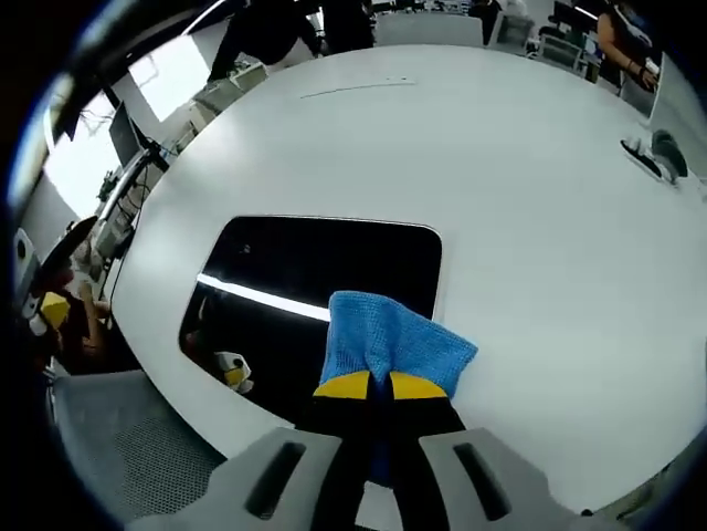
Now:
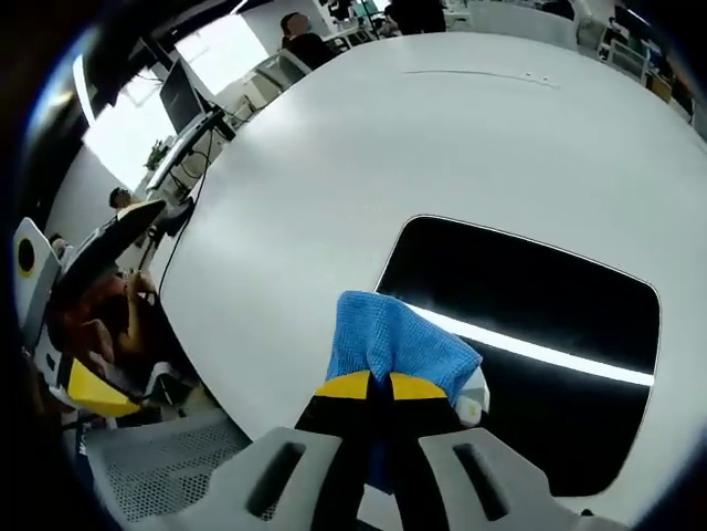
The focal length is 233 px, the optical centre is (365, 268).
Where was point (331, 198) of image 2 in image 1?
[201, 215]
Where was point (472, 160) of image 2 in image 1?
[282, 169]
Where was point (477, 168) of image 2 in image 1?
[283, 174]
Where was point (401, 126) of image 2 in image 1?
[254, 153]
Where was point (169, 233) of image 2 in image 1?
[117, 258]
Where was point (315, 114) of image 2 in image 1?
[215, 149]
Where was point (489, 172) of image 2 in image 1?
[290, 174]
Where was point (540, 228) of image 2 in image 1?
[307, 204]
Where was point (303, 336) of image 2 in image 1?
[175, 301]
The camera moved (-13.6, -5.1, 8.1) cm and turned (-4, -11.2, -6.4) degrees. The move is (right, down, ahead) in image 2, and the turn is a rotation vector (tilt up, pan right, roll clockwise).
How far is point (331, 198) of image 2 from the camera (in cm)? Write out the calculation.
Match in image 1: (201, 215)
Lens distortion: too large to triangulate
Depth ≈ 21.9 cm
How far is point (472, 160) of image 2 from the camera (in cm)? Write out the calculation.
Match in image 1: (282, 169)
Lens distortion: too large to triangulate
Depth ≈ 18.3 cm
